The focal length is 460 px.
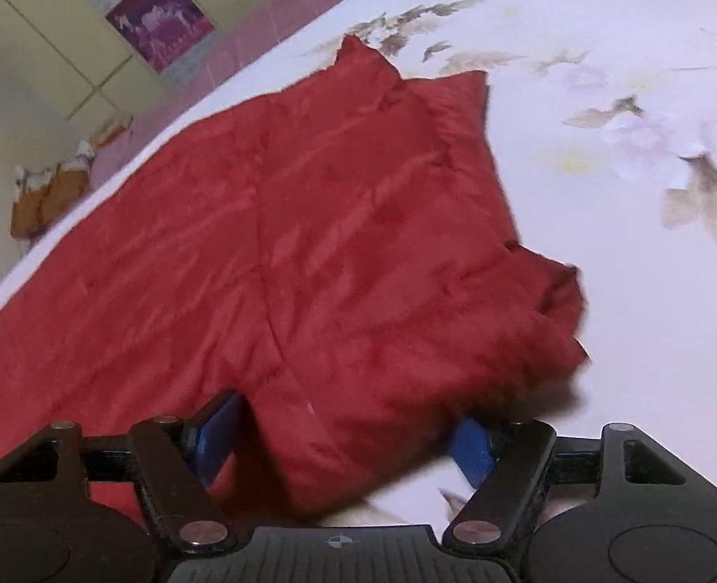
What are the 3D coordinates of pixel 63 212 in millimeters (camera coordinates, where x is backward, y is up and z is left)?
(-1487, 297, 1111)

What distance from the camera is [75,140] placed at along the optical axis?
2060 millimetres

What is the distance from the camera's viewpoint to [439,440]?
5.64 inches

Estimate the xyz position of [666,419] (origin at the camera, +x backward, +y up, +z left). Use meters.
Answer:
(-0.116, -0.039, -0.095)

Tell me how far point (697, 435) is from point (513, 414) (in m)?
0.06

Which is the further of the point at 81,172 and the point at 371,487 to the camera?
the point at 81,172

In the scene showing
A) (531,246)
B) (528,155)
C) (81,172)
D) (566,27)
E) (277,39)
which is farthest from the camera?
(81,172)

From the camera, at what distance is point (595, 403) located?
0.13 m

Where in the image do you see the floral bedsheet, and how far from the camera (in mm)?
(682,166), 153 mm

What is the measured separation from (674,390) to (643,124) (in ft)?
0.41

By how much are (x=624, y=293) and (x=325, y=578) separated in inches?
5.48

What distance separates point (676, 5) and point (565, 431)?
27.1 cm

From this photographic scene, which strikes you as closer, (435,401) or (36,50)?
(435,401)

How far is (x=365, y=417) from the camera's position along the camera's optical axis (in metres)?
0.13

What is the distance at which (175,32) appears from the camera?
1920 millimetres

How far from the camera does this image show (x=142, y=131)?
1.61m

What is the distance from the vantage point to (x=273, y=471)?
0.407 feet

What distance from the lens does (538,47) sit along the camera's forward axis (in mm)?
241
